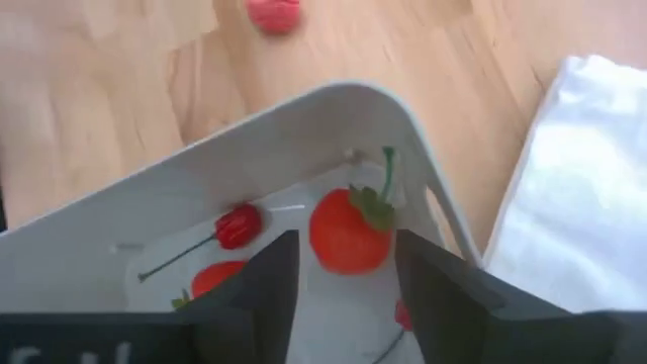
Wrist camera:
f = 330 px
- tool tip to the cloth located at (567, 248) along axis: 3.2 cm
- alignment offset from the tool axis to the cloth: 10.1 cm right; 2.3 cm down
